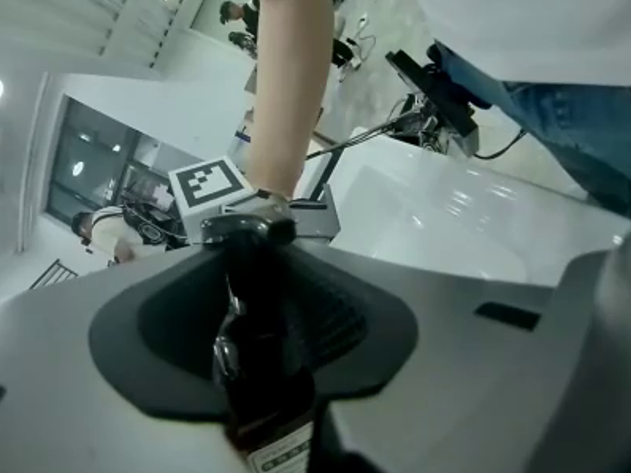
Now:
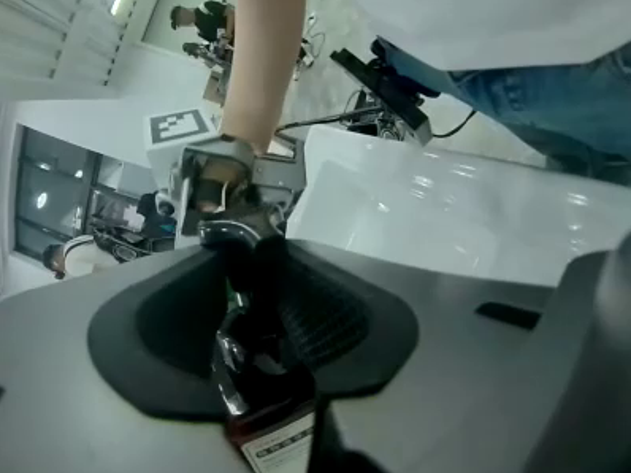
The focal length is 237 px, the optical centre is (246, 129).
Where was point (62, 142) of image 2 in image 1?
[104, 116]
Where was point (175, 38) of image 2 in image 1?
[222, 29]
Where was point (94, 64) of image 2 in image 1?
[142, 45]
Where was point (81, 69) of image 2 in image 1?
[129, 49]
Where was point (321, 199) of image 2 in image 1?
[354, 206]
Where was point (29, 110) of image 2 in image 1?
[76, 82]
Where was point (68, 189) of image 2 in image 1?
[105, 161]
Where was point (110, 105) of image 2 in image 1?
[153, 87]
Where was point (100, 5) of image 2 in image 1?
out of view
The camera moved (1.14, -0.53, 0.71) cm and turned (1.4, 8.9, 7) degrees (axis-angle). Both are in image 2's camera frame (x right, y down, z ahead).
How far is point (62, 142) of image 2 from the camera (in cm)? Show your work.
Same point in image 1: (104, 116)
Lens distortion: too large to triangulate
Depth ≈ 402.2 cm
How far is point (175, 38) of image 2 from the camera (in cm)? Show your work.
Same point in image 1: (222, 29)
Lens distortion: small
Corrected for the turn = (222, 29) rotated by (-1.4, -8.9, -7) degrees = (172, 39)
Shift in x = 172 - 175 = -3 px, too small to triangulate
Depth ≈ 419.3 cm
